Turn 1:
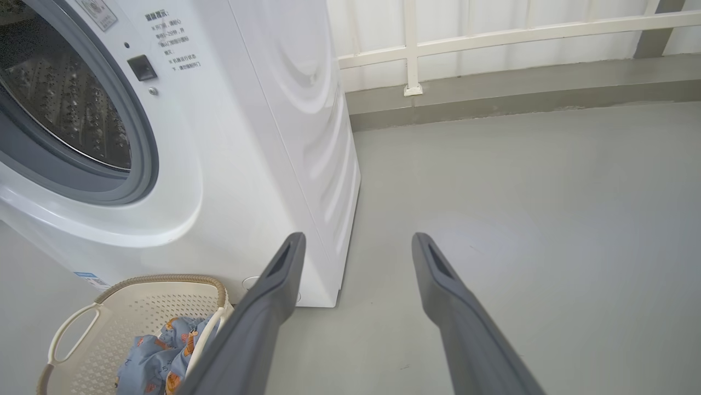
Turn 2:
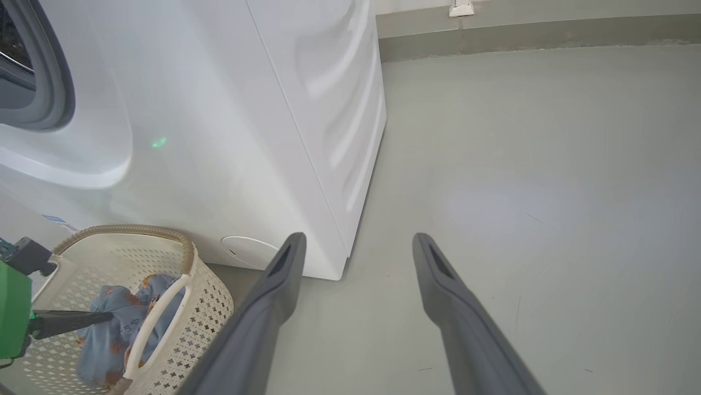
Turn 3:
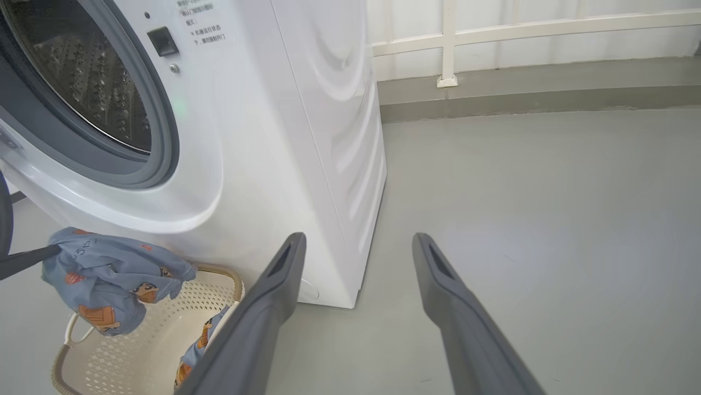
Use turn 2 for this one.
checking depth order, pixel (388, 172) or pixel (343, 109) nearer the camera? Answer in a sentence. Between pixel (388, 172) and pixel (343, 109), the one that comes first in depth is pixel (343, 109).
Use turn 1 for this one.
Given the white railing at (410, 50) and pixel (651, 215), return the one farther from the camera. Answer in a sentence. Comparing pixel (651, 215) and the white railing at (410, 50), the more distant object is the white railing at (410, 50).
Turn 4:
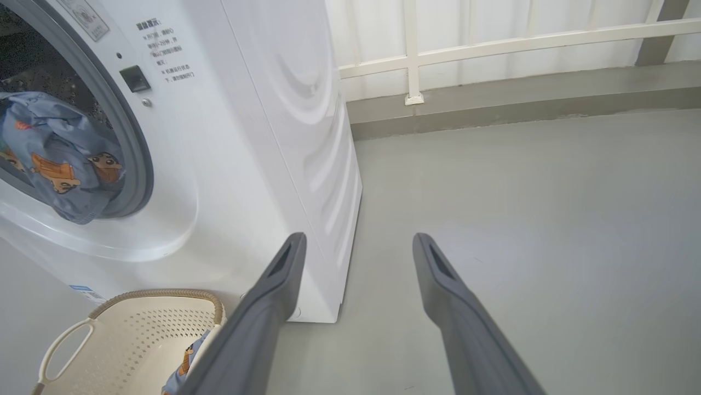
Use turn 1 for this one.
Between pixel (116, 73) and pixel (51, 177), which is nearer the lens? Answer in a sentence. Comparing pixel (51, 177) with pixel (116, 73), the nearer to the camera is pixel (116, 73).
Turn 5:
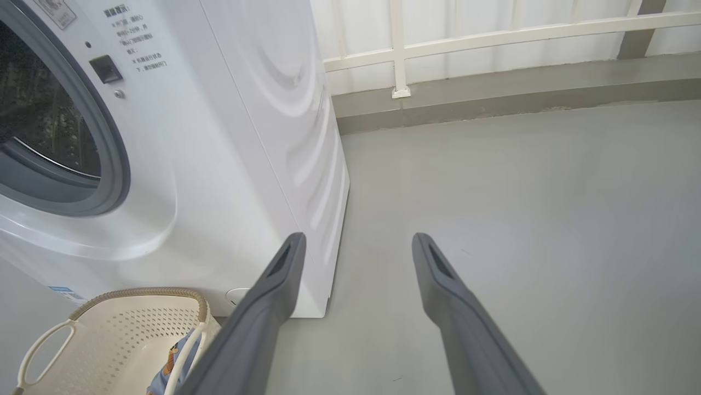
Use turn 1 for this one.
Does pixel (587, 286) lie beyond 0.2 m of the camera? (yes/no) yes
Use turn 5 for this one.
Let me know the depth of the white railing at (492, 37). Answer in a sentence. The white railing at (492, 37) sits 0.908 m from the camera.
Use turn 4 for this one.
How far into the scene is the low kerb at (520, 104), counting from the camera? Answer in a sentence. From where the picture was taken, the low kerb at (520, 104) is about 0.898 m away.
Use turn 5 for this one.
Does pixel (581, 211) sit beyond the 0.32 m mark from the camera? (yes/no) yes
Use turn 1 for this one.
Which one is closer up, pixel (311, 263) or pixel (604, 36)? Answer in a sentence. Comparing pixel (311, 263) and pixel (604, 36), the smaller distance from the camera belongs to pixel (311, 263).
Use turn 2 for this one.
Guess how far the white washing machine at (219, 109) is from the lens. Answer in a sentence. The picture puts the white washing machine at (219, 109) at a depth of 0.183 m.
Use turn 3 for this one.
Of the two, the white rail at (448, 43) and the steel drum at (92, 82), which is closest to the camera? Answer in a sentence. Between the white rail at (448, 43) and the steel drum at (92, 82), the one closer to the camera is the steel drum.
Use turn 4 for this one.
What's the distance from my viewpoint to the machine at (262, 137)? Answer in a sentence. The camera sees the machine at (262, 137) at a depth of 0.283 m.
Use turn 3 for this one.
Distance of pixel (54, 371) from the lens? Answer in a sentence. The camera is separated from pixel (54, 371) by 0.358 m.
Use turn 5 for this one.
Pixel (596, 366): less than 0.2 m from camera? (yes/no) no
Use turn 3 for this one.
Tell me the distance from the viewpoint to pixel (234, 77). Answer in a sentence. The estimated depth of pixel (234, 77) from the camera is 0.225 m.
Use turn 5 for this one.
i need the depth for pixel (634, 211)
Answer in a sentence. The distance from the camera to pixel (634, 211) is 0.544 m.
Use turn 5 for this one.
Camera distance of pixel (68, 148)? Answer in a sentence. Pixel (68, 148) has a depth from the camera of 0.449 m.
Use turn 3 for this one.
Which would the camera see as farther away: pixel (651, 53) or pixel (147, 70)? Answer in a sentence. Of pixel (651, 53) and pixel (147, 70), the camera is farther from pixel (651, 53).
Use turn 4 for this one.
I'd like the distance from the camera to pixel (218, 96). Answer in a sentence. The camera sees pixel (218, 96) at a depth of 0.234 m.
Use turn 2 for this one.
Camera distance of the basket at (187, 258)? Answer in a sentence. Seen from the camera, the basket at (187, 258) lies at a depth of 0.313 m.
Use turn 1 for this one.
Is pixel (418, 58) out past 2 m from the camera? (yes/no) no
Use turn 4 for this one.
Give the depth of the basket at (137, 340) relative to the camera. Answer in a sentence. The depth at the basket at (137, 340) is 0.507 m.
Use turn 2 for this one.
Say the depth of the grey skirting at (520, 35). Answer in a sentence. Looking through the camera, the grey skirting at (520, 35) is about 0.722 m away.
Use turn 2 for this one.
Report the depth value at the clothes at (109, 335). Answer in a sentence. Looking through the camera, the clothes at (109, 335) are about 0.328 m away.
